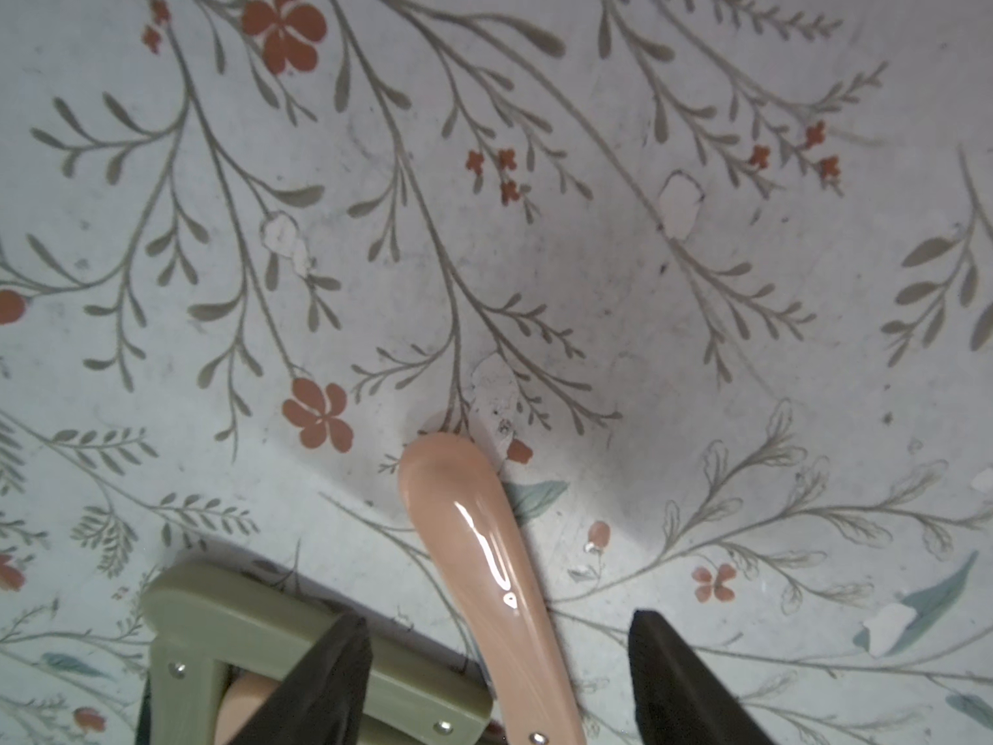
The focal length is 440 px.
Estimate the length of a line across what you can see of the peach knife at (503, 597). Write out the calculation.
Actual span ~ 2.0 cm
Edge pixels: (464, 615), (537, 583)
Span in the image = sqrt((537 - 464)**2 + (615 - 583)**2) = 80 px
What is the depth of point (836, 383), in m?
0.095
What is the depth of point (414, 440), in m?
0.107
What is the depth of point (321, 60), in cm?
8.7
